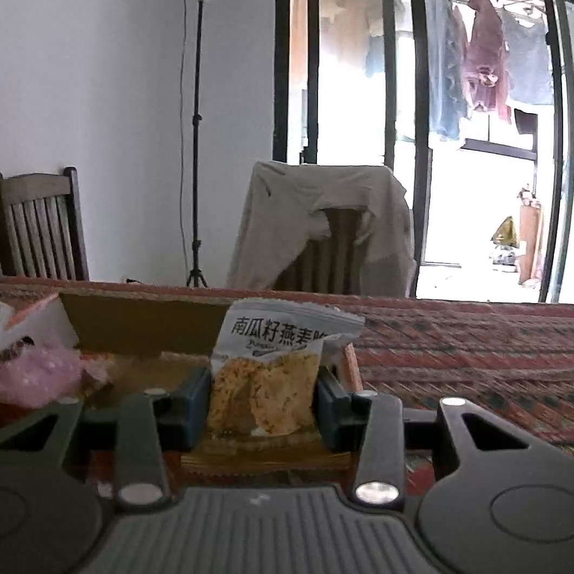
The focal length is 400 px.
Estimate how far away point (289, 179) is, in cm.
120.5
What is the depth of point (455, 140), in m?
2.274
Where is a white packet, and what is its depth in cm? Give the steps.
Location: (261, 328)
Edges: (217, 337), (363, 326)
Size in the image = sqrt((363 - 217)^2 + (337 - 326)^2) = 146 px
Actual size ≈ 5.8 cm
Depth = focal length * actual size / size in the image = 400 * 5.8 / 146 = 15.9 cm
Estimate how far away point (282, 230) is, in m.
1.224
